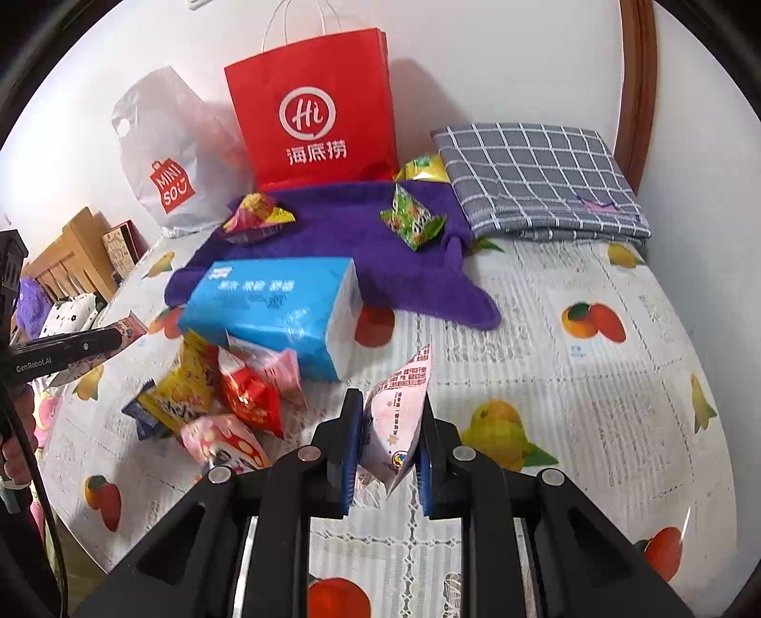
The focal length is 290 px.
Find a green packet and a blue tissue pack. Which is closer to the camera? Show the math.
Green packet: at (408, 219), depth ≈ 31.7 cm
Blue tissue pack: at (302, 305), depth ≈ 20.7 cm
Comparison: 20.7 < 31.7
Closer to the camera: blue tissue pack
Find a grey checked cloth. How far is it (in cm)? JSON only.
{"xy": [521, 181], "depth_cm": 35.7}
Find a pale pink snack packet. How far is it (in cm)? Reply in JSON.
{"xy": [395, 402], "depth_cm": 9.9}
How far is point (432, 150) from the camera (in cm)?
46.6
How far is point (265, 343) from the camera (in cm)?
20.6
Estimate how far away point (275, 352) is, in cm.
20.1
